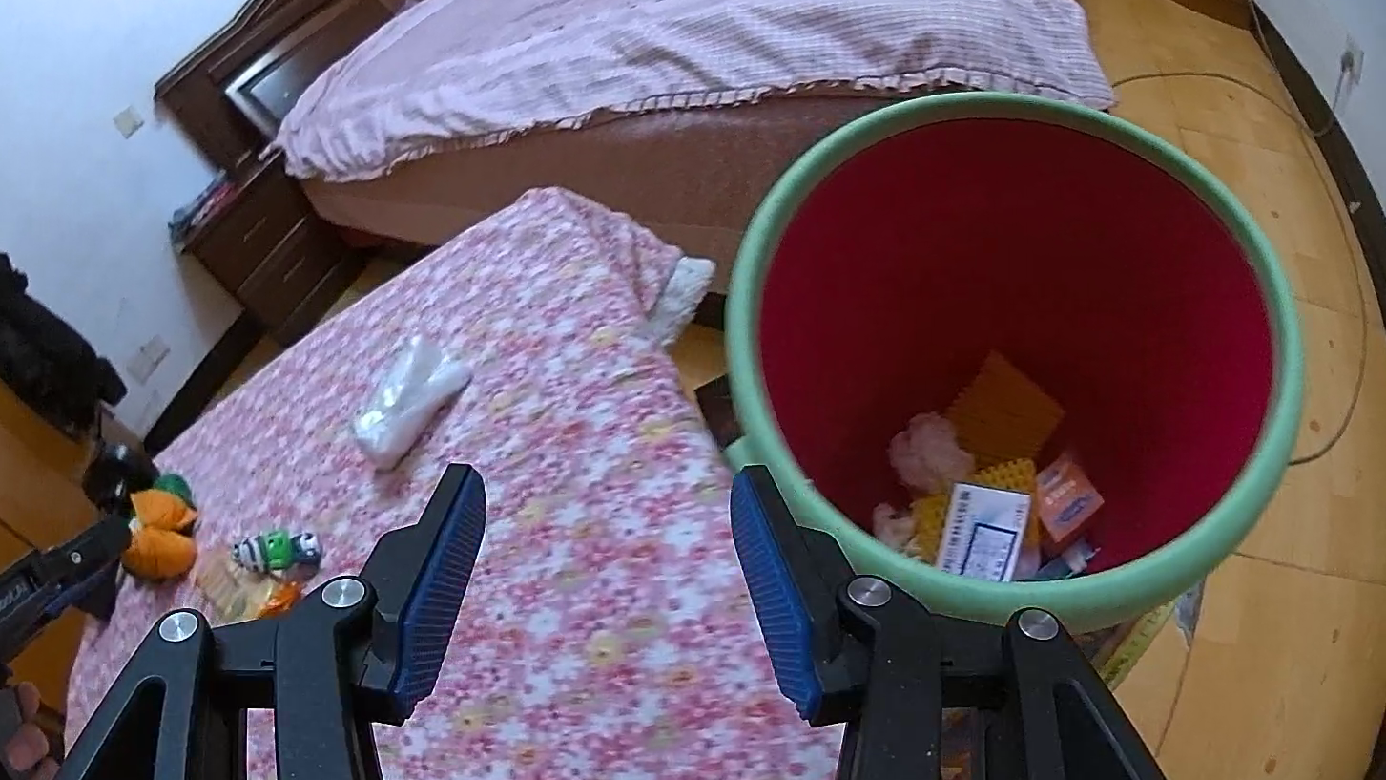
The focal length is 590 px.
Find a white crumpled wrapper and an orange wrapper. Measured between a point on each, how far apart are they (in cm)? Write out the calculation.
White crumpled wrapper: at (411, 398), depth: about 28.4 cm
Orange wrapper: at (245, 592), depth: about 23.8 cm
Difference in the image plane: about 13.4 cm
Depth difference = 28.4 - 23.8 = 4.6 cm
Straight-line distance = sqrt(difference in the image plane^2 + depth difference^2) = sqrt(13.4^2 + 4.6^2) = 14.2 cm
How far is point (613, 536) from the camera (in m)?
0.20
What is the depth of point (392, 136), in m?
1.15
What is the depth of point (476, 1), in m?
1.70
